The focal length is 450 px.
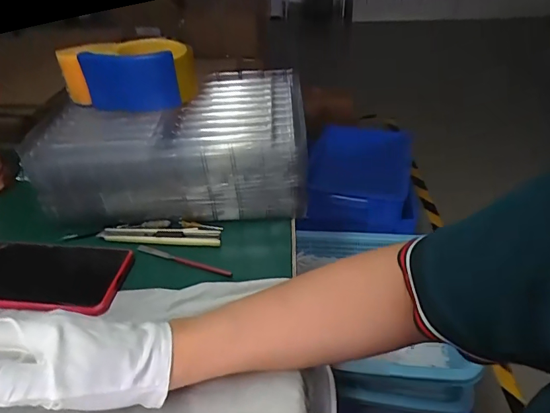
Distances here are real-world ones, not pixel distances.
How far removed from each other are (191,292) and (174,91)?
211 millimetres

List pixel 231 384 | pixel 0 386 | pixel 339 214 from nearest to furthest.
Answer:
pixel 0 386
pixel 231 384
pixel 339 214

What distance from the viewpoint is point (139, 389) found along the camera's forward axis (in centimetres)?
27.5

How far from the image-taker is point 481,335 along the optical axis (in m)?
0.28

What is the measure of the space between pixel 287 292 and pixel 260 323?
0.03m

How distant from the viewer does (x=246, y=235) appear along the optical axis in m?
0.47

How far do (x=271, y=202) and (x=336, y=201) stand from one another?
0.81 metres

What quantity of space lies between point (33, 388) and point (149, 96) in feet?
1.01

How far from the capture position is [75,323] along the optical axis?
271mm

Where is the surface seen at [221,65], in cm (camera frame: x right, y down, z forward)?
(-14.9, -39.1, 123.6)

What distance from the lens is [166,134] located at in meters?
0.44

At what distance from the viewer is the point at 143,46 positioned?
48.4 centimetres

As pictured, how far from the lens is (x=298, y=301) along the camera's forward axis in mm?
329

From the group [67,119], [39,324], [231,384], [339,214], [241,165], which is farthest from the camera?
[339,214]

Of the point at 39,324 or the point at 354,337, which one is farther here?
the point at 354,337

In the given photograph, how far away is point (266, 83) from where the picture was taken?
52.6cm

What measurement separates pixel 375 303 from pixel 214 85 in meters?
0.33

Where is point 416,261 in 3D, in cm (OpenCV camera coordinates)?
(10.3, 4.0, 32.6)

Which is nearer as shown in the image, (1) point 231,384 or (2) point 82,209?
(1) point 231,384

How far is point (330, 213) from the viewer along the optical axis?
1272mm

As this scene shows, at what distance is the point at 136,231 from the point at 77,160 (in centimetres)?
9.2

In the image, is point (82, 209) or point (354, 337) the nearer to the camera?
point (354, 337)

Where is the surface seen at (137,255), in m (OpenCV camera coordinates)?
(-0.139, 0.049, 0.450)
